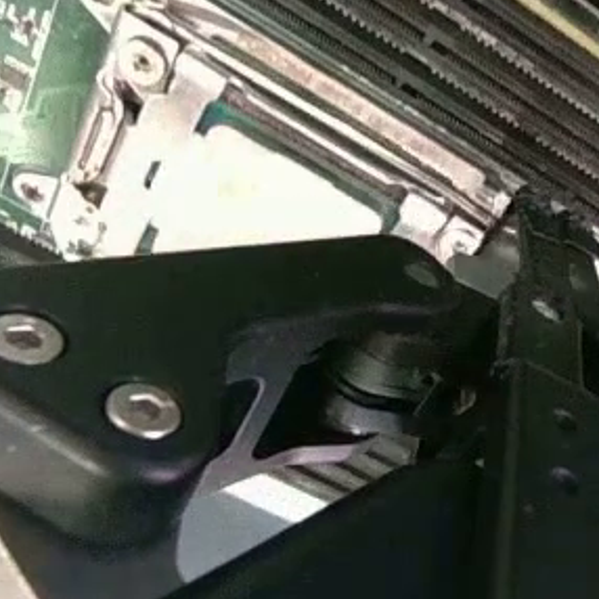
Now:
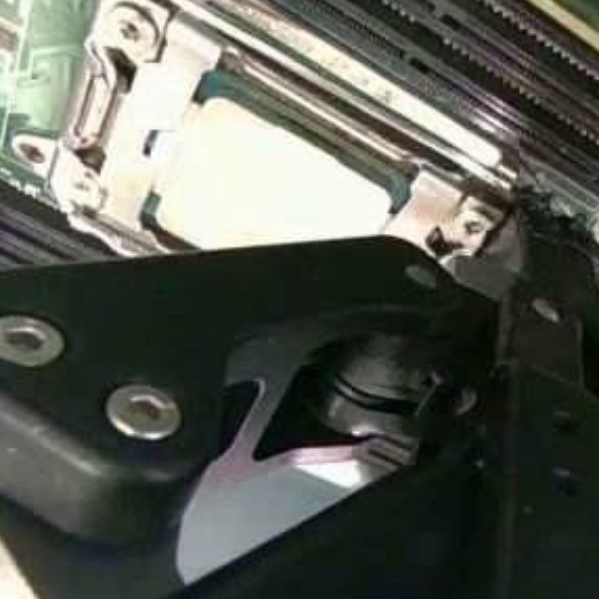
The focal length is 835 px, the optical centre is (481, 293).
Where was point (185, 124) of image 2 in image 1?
[186, 155]
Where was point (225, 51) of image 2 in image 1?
[228, 82]
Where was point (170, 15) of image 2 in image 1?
[180, 48]
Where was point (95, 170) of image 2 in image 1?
[95, 205]
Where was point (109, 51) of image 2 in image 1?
[118, 85]
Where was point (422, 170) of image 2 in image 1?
[409, 193]
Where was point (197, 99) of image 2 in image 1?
[200, 130]
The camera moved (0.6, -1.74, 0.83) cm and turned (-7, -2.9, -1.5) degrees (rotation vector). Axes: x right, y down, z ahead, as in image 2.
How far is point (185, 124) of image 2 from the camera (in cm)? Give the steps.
Same point in image 1: (186, 155)
Lens distortion: small
Without the rotation = (186, 155) rotated by (7, 2.9, 1.5) degrees = (230, 43)
Disparity in y = 43 - 124 = -81 px
Pixels from centre = 43 - 293 = -250 px
Depth = (focal length · move down - pixels from centre · move ahead) / disparity = (835 · (-1.74) - (-250) · 0.83) / (-81) = (-1452.9 - (-207.5)) / (-81) = -1245.4 / (-81) = 15.4 cm
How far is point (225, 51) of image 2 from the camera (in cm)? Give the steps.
Same point in image 1: (228, 82)
Lens distortion: small
Without the rotation = (228, 82) rotated by (7, 2.9, 1.5) degrees = (272, -33)
Disparity in y = -33 - 51 = -84 px
Pixels from centre = -33 - 293 = -326 px
Depth = (focal length · move down - pixels from centre · move ahead) / disparity = (835 · (-1.74) - (-326) · 0.83) / (-84) = (-1452.9 - (-270.58)) / (-84) = -1182.32 / (-84) = 14.1 cm
